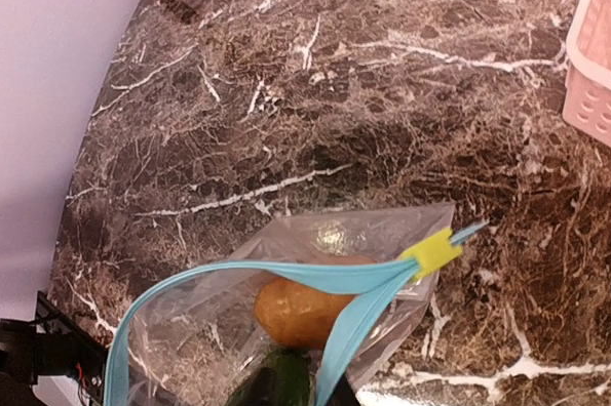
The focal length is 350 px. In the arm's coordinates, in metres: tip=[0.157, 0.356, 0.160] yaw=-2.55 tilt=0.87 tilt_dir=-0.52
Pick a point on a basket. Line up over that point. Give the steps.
Basket: at (601, 108)
Spot straight below the gripper: (407, 339)
Error right in the picture ≈ 0.143 m
Error up in the picture ≈ 0.116 m
Picture right, in the arm's axes = (cos(yaw), sin(yaw)) = (cos(-2.55), sin(-2.55)) = (-0.830, -0.558)
Picture up, in the arm's axes = (-sin(yaw), cos(yaw)) = (0.558, -0.830)
Move = error right · picture right + error up · picture up = 0.143 · (-0.830, -0.558) + 0.116 · (0.558, -0.830) = (-0.054, -0.176) m
Target = tip + move = (0.157, 0.356) + (-0.054, -0.176) = (0.103, 0.180) m
Length of the move = √((-0.054)² + (-0.176)²) = 0.184 m
Lined up already (within 0.02 m)? 0.184 ≥ 0.02, so no
